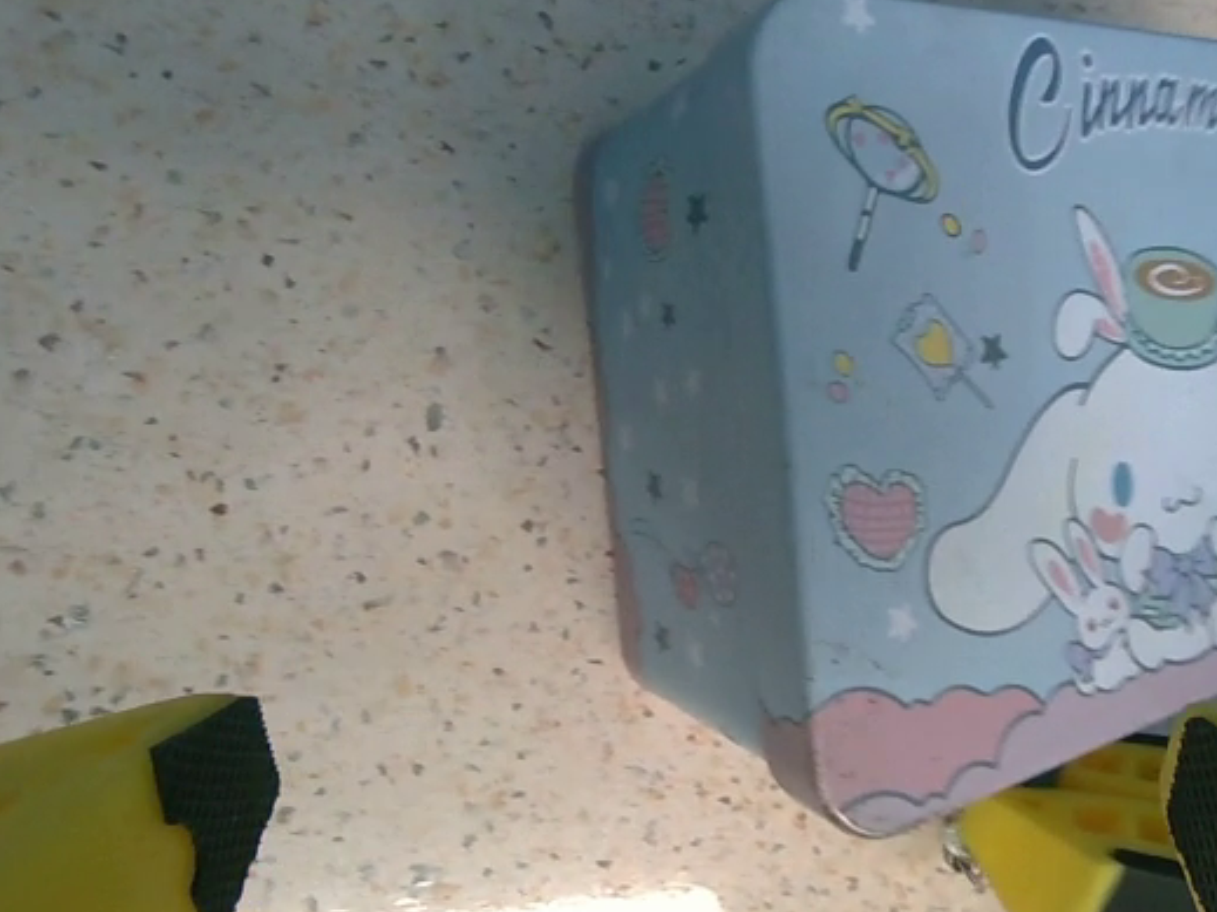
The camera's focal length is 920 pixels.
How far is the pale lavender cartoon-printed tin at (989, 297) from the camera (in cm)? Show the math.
Physical size ≈ 12.7 cm
Edge pixels: (976, 11), (1012, 782)
Apparent size = √((1012 - 976)² + (782 - 11)²) = 772 px
Depth = focal length × physical size / apparent size = 920 × 12.7 / 772 = 15.1 cm
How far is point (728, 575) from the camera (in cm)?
15.3
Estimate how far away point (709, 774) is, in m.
0.21
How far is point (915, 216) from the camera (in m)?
0.14
